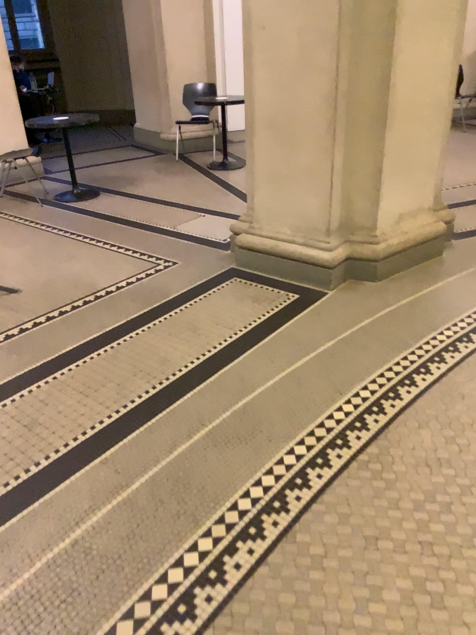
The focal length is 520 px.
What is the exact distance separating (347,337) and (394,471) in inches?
34.7

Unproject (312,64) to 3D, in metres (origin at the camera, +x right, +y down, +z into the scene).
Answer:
(0.38, -1.24, 2.65)

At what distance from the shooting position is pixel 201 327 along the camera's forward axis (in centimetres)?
270

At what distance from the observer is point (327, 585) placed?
1407mm

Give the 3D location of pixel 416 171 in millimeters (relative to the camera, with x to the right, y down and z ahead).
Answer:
(1079, -837, 3152)

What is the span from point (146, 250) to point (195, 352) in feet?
4.73

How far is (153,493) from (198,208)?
3210 mm

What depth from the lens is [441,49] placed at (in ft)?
9.57

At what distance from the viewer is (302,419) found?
6.63 feet

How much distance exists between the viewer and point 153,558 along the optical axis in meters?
1.50

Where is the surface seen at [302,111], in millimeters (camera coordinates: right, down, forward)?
(349, -1059, 2793)

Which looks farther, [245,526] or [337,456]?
[337,456]

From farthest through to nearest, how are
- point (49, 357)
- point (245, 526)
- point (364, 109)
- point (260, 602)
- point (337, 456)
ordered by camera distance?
1. point (364, 109)
2. point (49, 357)
3. point (337, 456)
4. point (245, 526)
5. point (260, 602)

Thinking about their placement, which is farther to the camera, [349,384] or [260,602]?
[349,384]

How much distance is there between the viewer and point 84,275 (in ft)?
11.1

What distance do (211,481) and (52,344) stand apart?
49.5 inches

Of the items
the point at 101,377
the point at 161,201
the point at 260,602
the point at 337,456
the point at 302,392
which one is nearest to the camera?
the point at 260,602

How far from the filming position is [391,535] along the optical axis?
1541 millimetres

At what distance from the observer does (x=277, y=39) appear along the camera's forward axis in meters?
2.75

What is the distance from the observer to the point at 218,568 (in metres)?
1.46

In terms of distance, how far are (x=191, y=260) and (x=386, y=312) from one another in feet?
4.53

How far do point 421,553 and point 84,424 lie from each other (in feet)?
4.16
